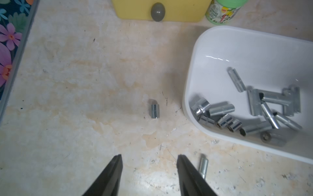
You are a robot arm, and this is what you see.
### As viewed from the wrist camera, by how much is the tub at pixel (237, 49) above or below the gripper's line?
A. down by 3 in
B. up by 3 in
B

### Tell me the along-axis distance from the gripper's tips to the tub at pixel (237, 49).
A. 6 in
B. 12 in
A

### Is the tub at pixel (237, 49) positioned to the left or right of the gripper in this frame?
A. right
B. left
A

